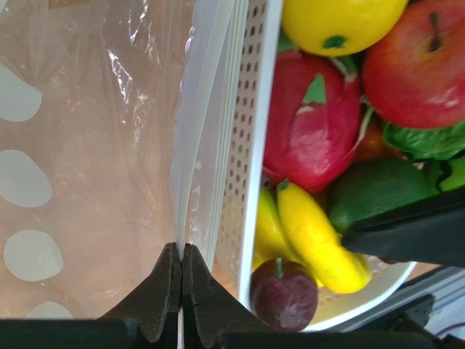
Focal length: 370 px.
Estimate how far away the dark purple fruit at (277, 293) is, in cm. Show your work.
Actual span: about 5.2 cm
Opposite edges: (250, 290), (317, 298)
Span in pixels = sqrt((317 - 250)^2 + (298 - 290)^2) = 67 px
Distance from the camera = focal length * actual span / span in pixels = 370 * 5.2 / 67 = 28.7 cm
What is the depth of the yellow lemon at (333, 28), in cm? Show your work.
Actual span: about 6.3 cm
Opposite edges: (283, 28), (391, 28)
Span in pixels = 391 - 283 = 108 px
Distance from the camera = focal length * actual span / span in pixels = 370 * 6.3 / 108 = 21.6 cm
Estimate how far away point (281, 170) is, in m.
0.275
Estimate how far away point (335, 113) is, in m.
0.249
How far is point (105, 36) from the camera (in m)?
0.251
